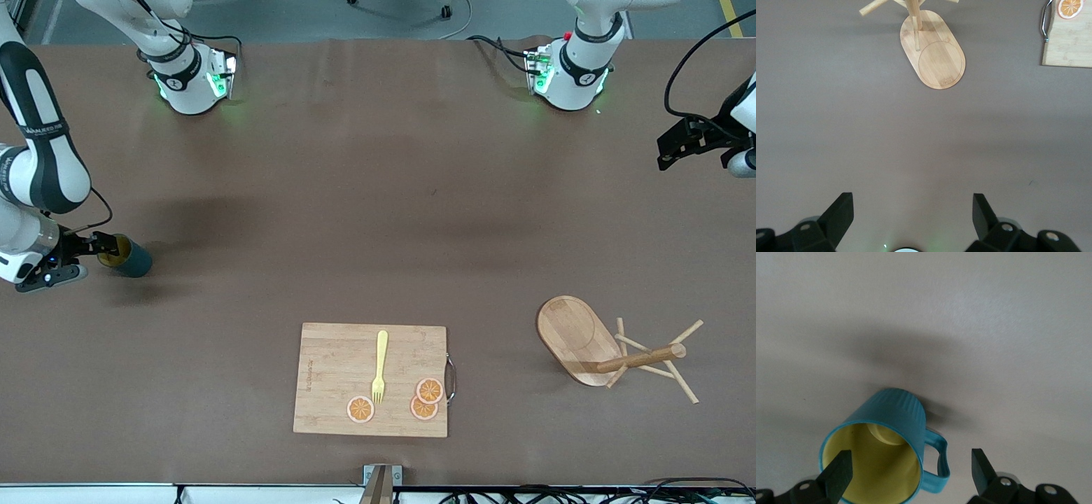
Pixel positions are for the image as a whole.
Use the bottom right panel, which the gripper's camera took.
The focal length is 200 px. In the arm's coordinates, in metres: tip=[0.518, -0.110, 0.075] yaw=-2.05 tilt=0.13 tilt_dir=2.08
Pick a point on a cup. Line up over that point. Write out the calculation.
Cup: pixel (893, 425)
Going straight down, the gripper lands at: (919, 417)
Gap right in the image ≈ -0.011 m
Gap up in the image ≈ 0.028 m, after correcting for the viewing angle (in raw pixels, the point is below the landing spot)
Image right, in the arm's axes = (cos(yaw), sin(yaw)) = (cos(-2.05), sin(-2.05)) = (-0.461, -0.887)
Image up, in the arm's axes = (-sin(yaw), cos(yaw)) = (0.887, -0.461)
Move = gap right × image right + gap up × image up = -0.011 × (-0.461, -0.887) + 0.028 × (0.887, -0.461) = (0.030, -0.003) m
Target = tip + move = (0.518, -0.110) + (0.030, -0.003) = (0.548, -0.113) m
Distance to move = √(0.030² + (-0.003)²) = 0.030 m
Lined up before moving (within 0.02 m)? 0.030 ≥ 0.02, so no
